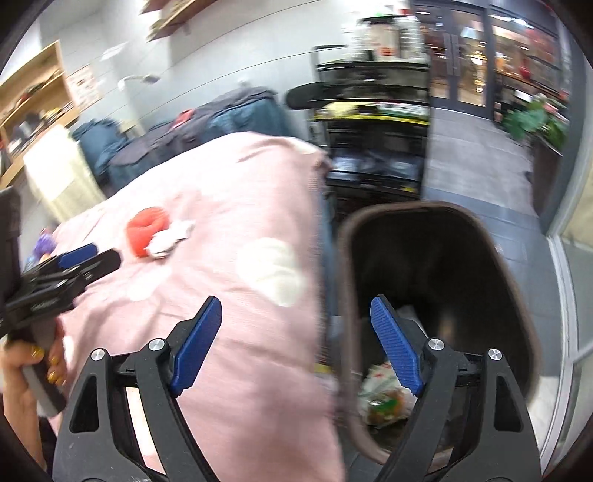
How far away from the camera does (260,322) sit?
0.519 ft

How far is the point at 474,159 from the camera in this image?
65.46 inches

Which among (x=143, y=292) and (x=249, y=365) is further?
(x=143, y=292)

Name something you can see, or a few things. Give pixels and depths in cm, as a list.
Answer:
- dark bin (437, 304): 37.2 cm
- wrapper (169, 237): 29.0 cm
- tablecloth (237, 208): 25.8 cm

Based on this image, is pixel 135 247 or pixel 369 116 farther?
pixel 369 116

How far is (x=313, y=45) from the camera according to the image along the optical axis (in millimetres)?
855

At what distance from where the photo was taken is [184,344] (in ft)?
0.240

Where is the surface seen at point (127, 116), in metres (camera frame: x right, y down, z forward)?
(-2.170, -1.576, 1.975)

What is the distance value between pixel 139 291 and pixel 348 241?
0.275 m

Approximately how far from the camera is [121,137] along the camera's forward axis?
5.894 ft

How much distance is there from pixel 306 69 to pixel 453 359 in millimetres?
1337

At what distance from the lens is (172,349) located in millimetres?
70

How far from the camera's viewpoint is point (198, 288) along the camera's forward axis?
0.589 ft

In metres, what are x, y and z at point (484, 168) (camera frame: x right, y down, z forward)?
(1.766, -0.671, 1.537)

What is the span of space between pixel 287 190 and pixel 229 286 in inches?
6.10

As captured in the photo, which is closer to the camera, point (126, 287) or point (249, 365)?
point (249, 365)

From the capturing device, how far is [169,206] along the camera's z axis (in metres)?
0.342

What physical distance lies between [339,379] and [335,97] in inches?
29.38
